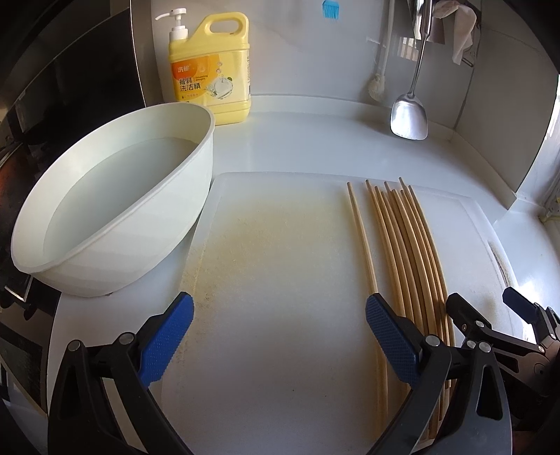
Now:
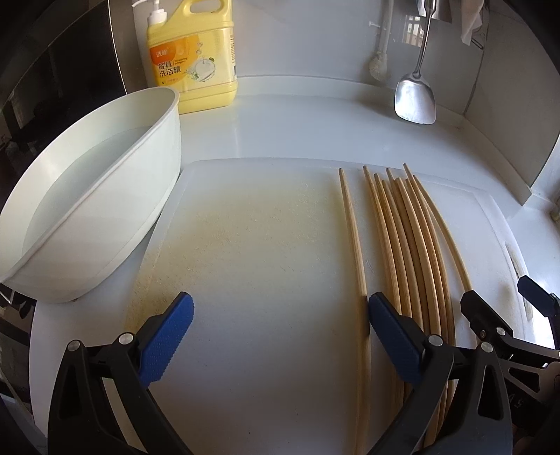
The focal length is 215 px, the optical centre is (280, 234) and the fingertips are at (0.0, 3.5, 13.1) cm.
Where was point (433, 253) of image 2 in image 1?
[426, 258]
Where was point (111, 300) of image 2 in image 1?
[154, 292]
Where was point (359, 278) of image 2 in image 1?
[372, 280]
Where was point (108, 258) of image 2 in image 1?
[157, 251]
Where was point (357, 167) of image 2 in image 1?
[361, 181]
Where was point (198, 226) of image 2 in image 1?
[238, 227]
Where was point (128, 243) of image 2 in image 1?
[174, 240]
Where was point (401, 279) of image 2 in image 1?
[402, 283]
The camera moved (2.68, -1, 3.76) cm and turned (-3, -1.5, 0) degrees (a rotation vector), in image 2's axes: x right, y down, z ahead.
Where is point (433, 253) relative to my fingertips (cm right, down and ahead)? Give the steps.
Match in image 1: (426, 258)
Lens distortion: too large to triangulate
Depth by eye ≈ 12.5 cm
Right of the camera ≈ 11.0 cm
Down from the camera ≈ 1.4 cm
From the fingertips = (right, down, depth) - fingertips = (11.0, 1.4, 12.5) - (0.0, 3.5, 13.1) = (11.0, -2.1, -0.6) cm
Between the fingers? no
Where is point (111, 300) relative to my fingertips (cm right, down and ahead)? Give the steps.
Match in image 1: (154, 292)
Lens distortion: too large to triangulate
Depth by eye ≈ 11.8 cm
Right of the camera ≈ -12.6 cm
Down from the camera ≈ 5.0 cm
From the fingertips = (right, down, depth) - fingertips = (-12.6, 5.0, 11.8) - (0.0, 3.5, 13.1) = (-12.6, 1.5, -1.3) cm
Between the fingers? no
